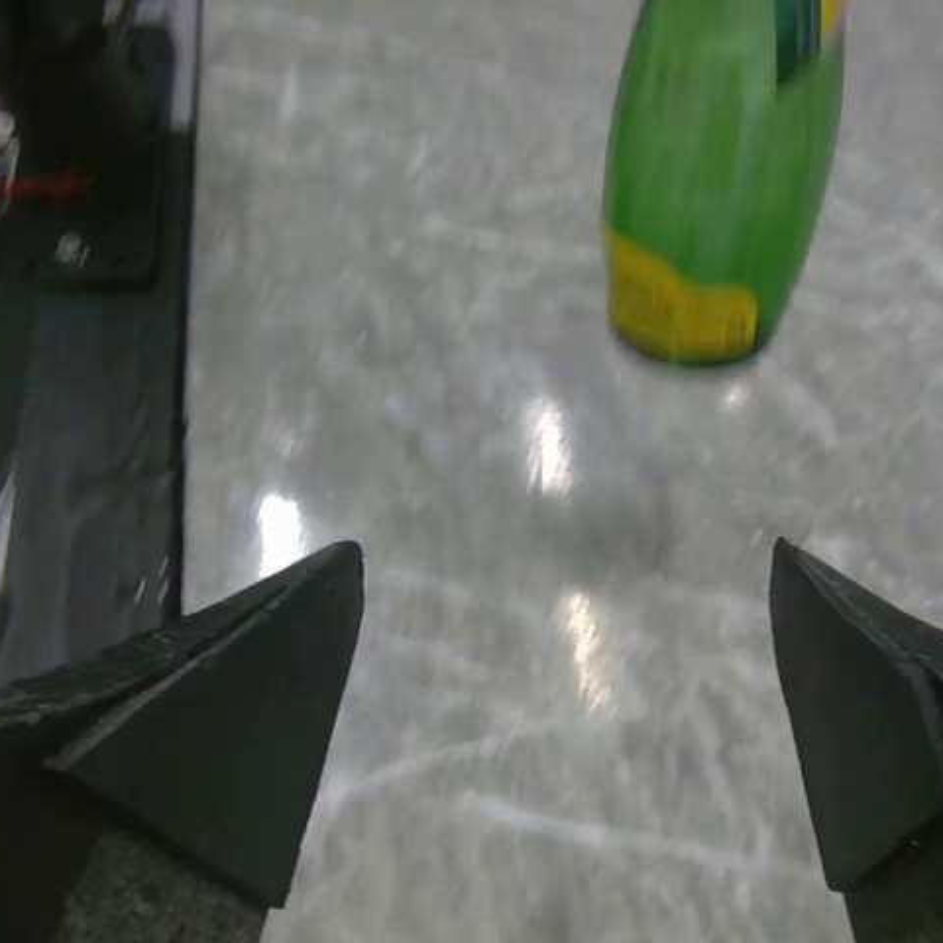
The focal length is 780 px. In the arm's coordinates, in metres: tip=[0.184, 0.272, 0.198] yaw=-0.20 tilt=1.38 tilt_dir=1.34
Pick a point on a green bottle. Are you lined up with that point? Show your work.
Green bottle: pixel (733, 83)
Spot straight below the gripper: (522, 733)
Error right in the image ≈ 0.043 m
Error up in the image ≈ 0.134 m
Image right, in the arm's axes = (cos(yaw), sin(yaw)) = (cos(-0.20), sin(-0.20)) = (0.980, -0.199)
Image up, in the arm's axes = (-sin(yaw), cos(yaw)) = (0.199, 0.980)
Move = error right * image right + error up * image up = 0.043 * (0.980, -0.199) + 0.134 * (0.199, 0.980) = (0.069, 0.123) m
New position = tip + move = (0.184, 0.272) + (0.069, 0.123) = (0.253, 0.395) m
Length of the move = sqrt(0.069^2 + 0.123^2) = 0.141 m
Lined up (within 0.02 m)? 0.141 >= 0.02, so no
